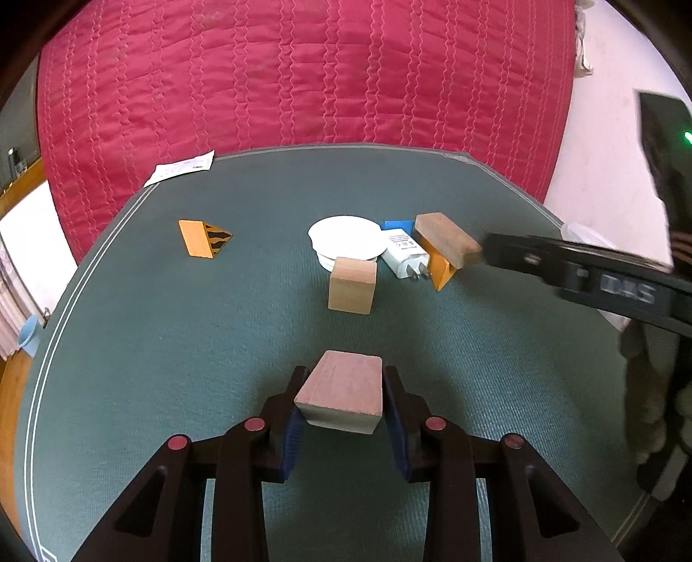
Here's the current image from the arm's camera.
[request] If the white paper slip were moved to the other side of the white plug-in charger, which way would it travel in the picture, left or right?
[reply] right
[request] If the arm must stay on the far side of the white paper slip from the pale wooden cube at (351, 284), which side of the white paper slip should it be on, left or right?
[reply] left
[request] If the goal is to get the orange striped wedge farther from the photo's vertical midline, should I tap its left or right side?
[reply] right
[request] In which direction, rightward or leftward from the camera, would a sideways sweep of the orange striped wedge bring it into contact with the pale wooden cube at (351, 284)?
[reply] rightward
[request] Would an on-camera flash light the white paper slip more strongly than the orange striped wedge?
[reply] no
